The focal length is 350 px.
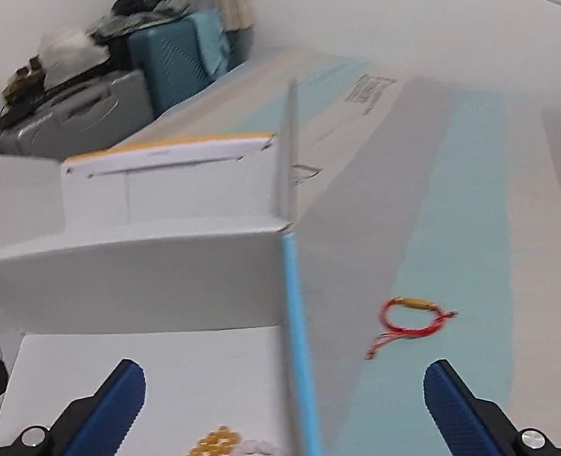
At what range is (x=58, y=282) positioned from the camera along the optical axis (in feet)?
0.913

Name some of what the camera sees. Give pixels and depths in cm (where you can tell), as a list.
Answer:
- table [476,240]: 43.4 cm
- red cord bracelet [412,319]
- amber [204,455]: 23.0 cm

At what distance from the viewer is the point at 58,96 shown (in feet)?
2.413

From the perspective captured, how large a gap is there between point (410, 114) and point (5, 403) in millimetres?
960

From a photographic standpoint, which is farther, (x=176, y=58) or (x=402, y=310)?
(x=176, y=58)

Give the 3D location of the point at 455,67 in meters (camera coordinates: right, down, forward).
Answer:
(0.567, -0.549, 0.958)

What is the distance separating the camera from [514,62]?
2.757 feet

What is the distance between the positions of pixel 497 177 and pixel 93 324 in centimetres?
70.6

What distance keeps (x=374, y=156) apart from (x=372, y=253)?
0.933 ft

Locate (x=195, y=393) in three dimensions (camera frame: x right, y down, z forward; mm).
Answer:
(-77, 146, 278)

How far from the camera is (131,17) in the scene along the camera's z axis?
2.848 feet

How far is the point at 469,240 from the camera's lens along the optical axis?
43.5 cm

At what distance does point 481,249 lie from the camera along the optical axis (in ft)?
1.370

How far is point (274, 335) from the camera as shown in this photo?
0.324m

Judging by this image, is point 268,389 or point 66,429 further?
point 268,389

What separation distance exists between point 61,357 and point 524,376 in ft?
1.605

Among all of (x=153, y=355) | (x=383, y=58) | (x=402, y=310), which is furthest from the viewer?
(x=383, y=58)

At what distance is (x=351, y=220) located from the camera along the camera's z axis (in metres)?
0.475
